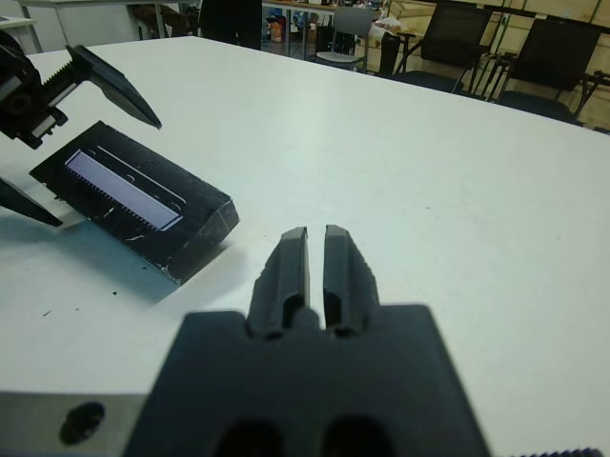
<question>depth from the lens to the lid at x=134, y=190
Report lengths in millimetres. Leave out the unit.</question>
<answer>160</answer>
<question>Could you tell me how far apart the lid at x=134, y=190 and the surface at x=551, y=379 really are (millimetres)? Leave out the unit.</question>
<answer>241</answer>
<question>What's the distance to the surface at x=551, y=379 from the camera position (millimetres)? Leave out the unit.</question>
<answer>138</answer>
